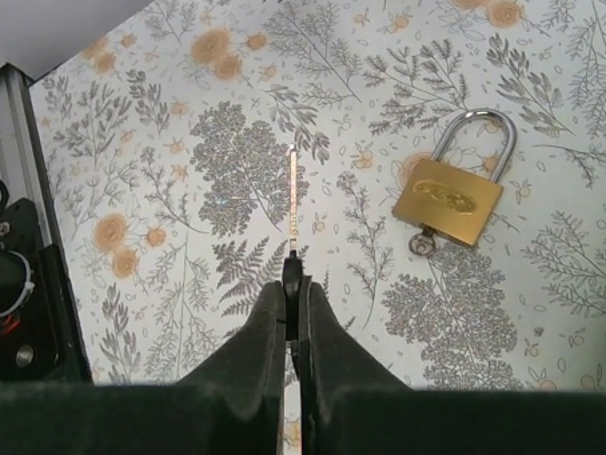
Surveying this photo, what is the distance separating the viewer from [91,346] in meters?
0.470

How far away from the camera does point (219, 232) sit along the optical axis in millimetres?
465

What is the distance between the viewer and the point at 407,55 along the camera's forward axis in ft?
1.513

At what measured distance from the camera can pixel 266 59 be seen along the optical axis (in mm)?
518

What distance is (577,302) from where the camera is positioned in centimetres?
34.7

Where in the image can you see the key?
[294, 200]

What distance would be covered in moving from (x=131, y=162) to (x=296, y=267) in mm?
427

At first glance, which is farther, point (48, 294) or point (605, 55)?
point (48, 294)

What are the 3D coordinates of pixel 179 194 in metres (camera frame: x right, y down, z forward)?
(-0.117, -0.032, 0.496)

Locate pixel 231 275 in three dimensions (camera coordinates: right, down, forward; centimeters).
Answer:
(-6.1, 4.1, 44.6)

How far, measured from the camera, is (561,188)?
0.376 metres

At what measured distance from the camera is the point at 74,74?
616 millimetres

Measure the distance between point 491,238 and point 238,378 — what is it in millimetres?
334

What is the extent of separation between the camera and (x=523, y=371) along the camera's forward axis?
1.128 ft

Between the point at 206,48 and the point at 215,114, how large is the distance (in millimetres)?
88

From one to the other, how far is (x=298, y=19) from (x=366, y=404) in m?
0.534

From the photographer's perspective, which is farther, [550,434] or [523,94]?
[523,94]
